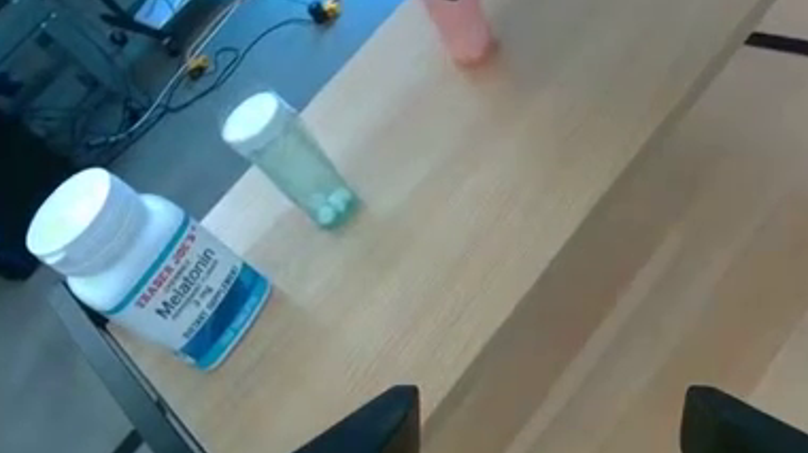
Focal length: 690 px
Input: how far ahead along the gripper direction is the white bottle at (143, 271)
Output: The white bottle at (143, 271) is 151 millimetres ahead.
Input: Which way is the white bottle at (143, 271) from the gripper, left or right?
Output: Should be left.
